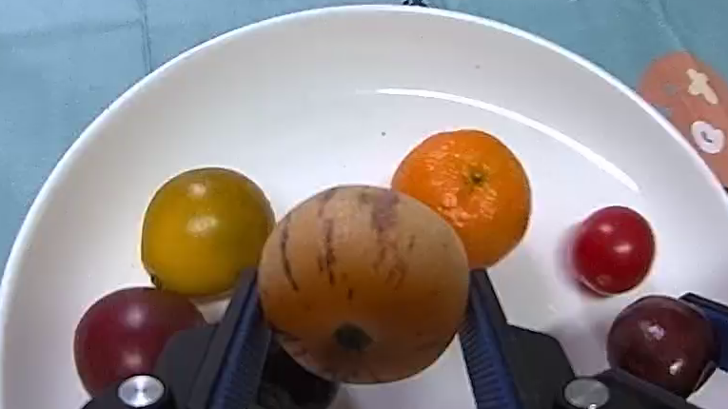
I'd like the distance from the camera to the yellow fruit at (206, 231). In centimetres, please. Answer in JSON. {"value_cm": 15.7}
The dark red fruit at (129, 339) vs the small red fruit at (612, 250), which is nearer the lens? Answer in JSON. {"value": "dark red fruit"}
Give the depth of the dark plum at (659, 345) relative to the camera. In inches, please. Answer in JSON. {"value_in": 4.6}
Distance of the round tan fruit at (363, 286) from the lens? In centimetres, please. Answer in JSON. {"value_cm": 9.7}
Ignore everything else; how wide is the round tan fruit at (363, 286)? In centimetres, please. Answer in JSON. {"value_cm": 3.9}
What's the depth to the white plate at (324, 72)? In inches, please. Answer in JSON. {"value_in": 8.6}
